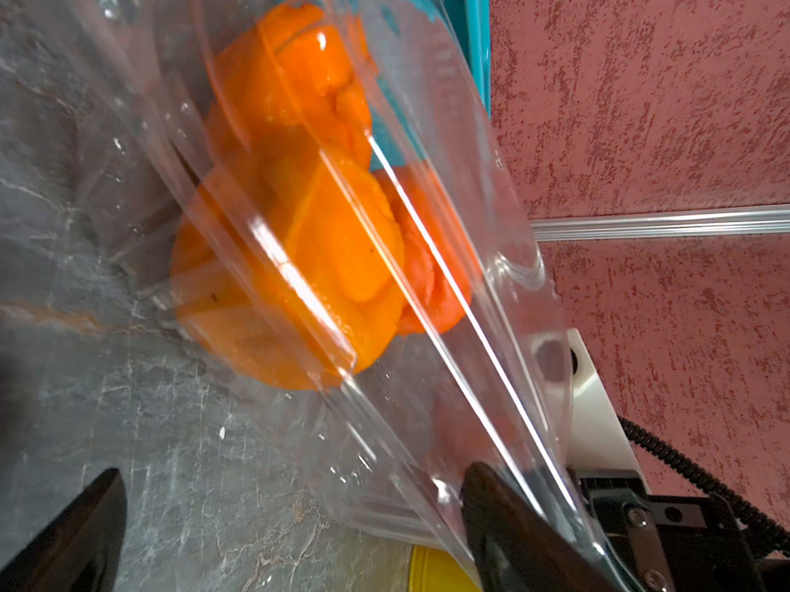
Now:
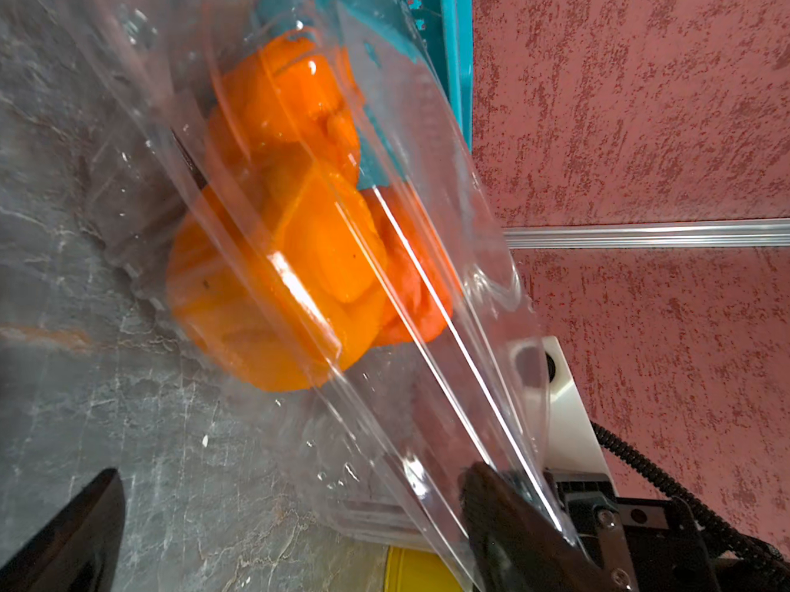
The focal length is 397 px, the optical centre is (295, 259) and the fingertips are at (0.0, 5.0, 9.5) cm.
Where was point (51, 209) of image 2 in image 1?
[57, 184]
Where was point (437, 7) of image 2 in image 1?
out of view
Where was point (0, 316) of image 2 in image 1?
[6, 294]
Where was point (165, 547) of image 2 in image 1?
[182, 542]
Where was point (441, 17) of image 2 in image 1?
out of view
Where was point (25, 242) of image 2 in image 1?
[30, 218]
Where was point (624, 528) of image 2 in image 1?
[657, 527]
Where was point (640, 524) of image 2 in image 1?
[676, 522]
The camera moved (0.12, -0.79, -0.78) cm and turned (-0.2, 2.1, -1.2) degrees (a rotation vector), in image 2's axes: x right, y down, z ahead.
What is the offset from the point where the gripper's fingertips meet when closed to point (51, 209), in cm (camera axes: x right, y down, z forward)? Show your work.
In image 1: (57, 184)
Lens distortion: small
Without the rotation = (57, 184) rotated by (0.2, -2.1, 1.2) degrees = (38, 176)
Shift in y = 176 - 209 = -33 px
Pixels from centre = 176 - 259 = -83 px
Depth = (focal length * move down - pixels from centre * move ahead) / shift = (397 * (-0.79) - (-83) * (-0.78)) / (-33) = (-313.63 - 64.74) / (-33) = -378.37 / (-33) = 11.5 cm
Right of the camera = (x - centre x) * depth / focal length = (51 - 295) * 11.5 / 397 = -7.1 cm
Down from the camera = (y - centre y) * depth / focal length = (209 - 259) * 11.5 / 397 = -1.4 cm
Offset = (right, down, depth) - fingertips = (-7.1, -1.4, 11.5) - (0.0, 5.0, 9.5) = (-7.1, -6.4, 2.0) cm
Between the fingers? no
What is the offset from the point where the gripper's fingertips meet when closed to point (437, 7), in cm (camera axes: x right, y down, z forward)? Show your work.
In image 1: out of view, so can't triangulate
Depth by eye: about 19.3 cm
Right of the camera: about 6.9 cm
Down from the camera: about -11.5 cm
Offset = (right, down, depth) - fingertips = (6.9, -11.5, 19.3) - (0.0, 5.0, 9.5) = (6.9, -16.5, 9.8) cm
Between the fingers? no
